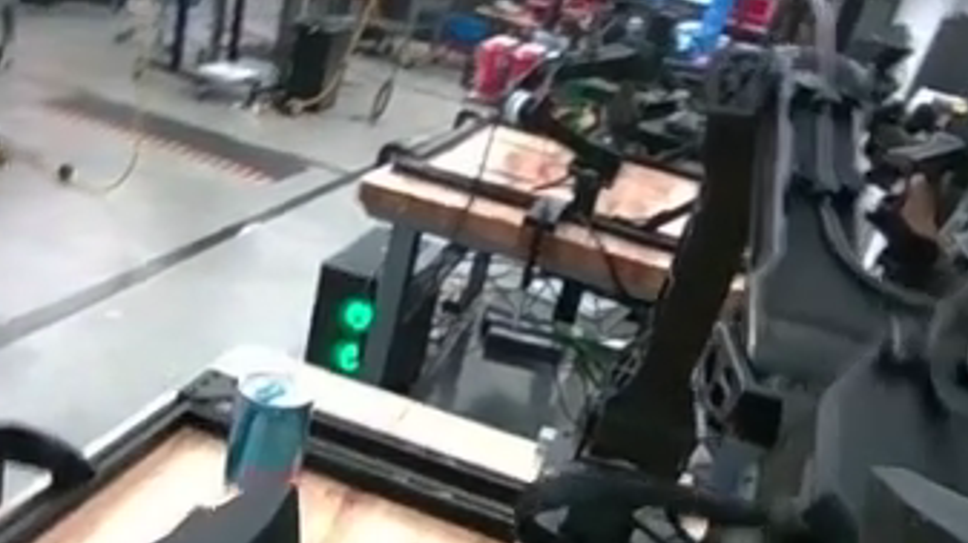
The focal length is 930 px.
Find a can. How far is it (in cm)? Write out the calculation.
Location: (274, 409)
Opposite edges: (231, 427), (308, 435)
Size in pixels = √((308 − 231)² + (435 − 427)²) = 77 px
Physical size ≈ 5.2 cm
Distance = focal length × physical size ÷ size in pixels = 930 × 5.2 ÷ 77 = 62.8 cm
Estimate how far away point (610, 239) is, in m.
1.794
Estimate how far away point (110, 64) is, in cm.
603.0
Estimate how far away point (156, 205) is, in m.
4.051
